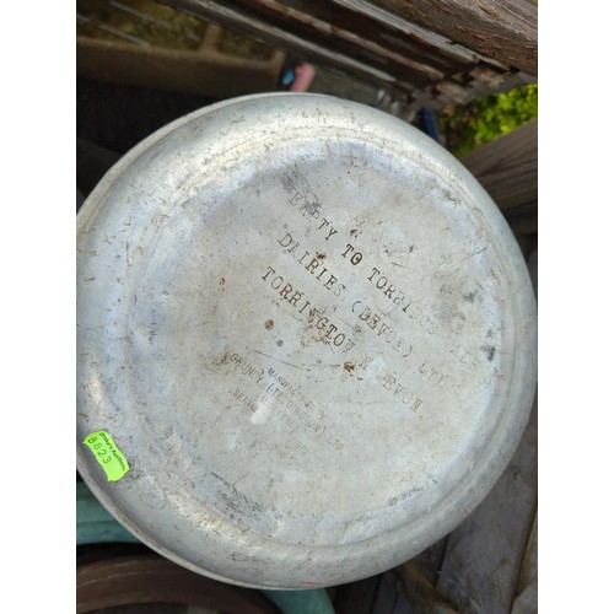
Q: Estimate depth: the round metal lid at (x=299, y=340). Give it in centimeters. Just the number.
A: 48.5
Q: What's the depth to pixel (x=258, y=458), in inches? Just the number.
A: 18.9
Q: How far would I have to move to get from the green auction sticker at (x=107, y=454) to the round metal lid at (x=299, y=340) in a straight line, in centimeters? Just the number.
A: 10.3
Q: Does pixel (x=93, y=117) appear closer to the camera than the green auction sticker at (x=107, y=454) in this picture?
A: nope
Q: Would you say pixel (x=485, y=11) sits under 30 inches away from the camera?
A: yep
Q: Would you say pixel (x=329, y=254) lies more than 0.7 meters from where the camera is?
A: nope
